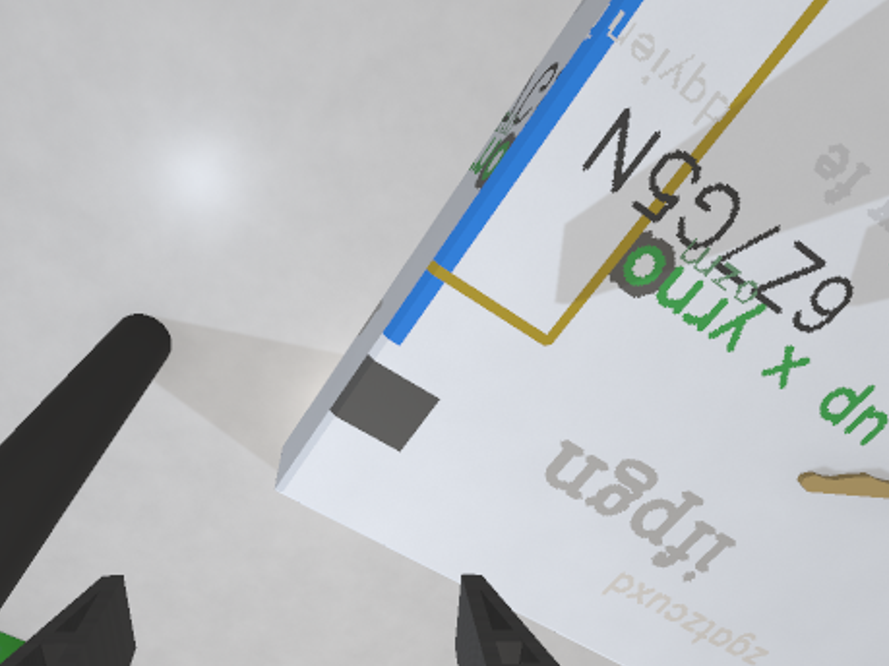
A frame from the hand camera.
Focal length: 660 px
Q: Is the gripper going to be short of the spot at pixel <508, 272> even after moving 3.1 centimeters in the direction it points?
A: Yes
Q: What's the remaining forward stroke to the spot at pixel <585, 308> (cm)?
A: 7.3 centimeters
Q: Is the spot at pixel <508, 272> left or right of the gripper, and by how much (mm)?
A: Right by 50 millimeters
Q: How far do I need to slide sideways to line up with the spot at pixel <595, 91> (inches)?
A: Right by 2.6 inches
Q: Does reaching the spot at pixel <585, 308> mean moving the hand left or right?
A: Right
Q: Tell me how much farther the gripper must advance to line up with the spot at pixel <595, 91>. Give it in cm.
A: 7.2 centimeters
